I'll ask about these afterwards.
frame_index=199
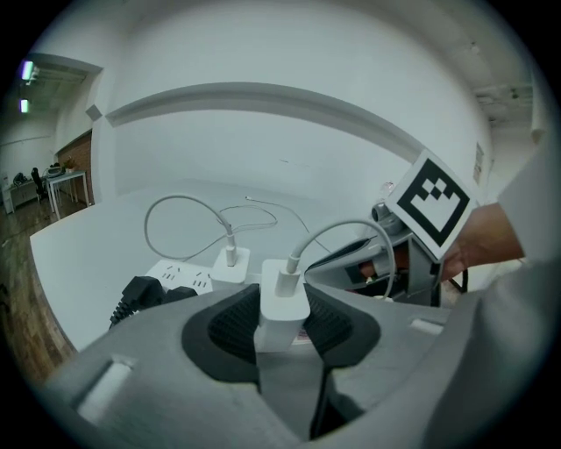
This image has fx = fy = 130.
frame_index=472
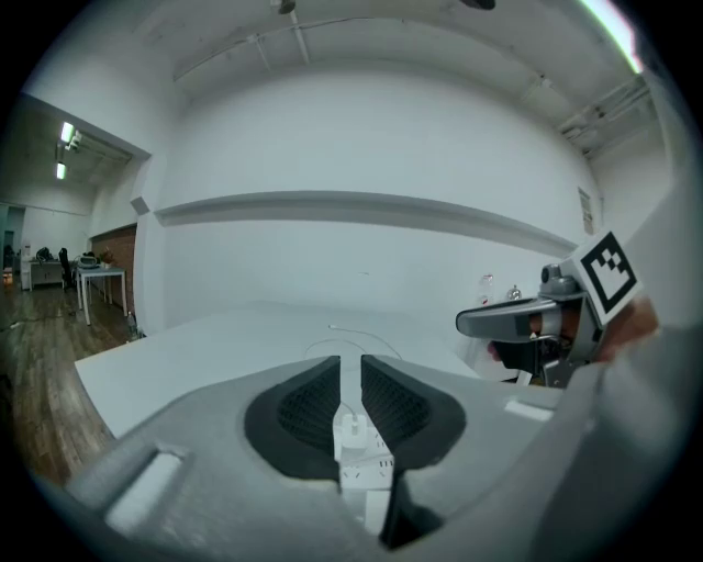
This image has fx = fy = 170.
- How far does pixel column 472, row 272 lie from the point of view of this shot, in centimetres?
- It's about 108.2 centimetres away.
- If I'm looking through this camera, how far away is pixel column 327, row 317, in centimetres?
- Approximately 84.0 centimetres.
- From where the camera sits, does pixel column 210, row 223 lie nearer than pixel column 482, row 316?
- no
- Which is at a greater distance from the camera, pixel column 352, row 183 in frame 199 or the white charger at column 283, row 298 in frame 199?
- Pixel column 352, row 183 in frame 199 sits farther back.
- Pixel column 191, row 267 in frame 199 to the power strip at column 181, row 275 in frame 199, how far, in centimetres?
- Straight line: 1.8 centimetres.
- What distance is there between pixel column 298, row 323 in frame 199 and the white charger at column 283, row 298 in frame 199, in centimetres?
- I get 2.0 centimetres.
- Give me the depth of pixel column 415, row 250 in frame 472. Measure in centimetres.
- That's 110.7 centimetres.
